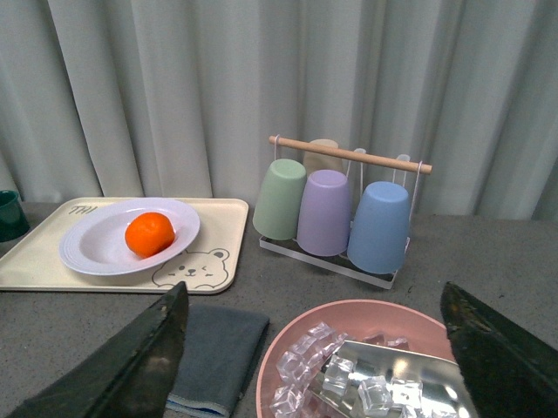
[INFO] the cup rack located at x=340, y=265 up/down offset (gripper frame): Down 27 centimeters.
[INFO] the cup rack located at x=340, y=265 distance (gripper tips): 45 centimeters.
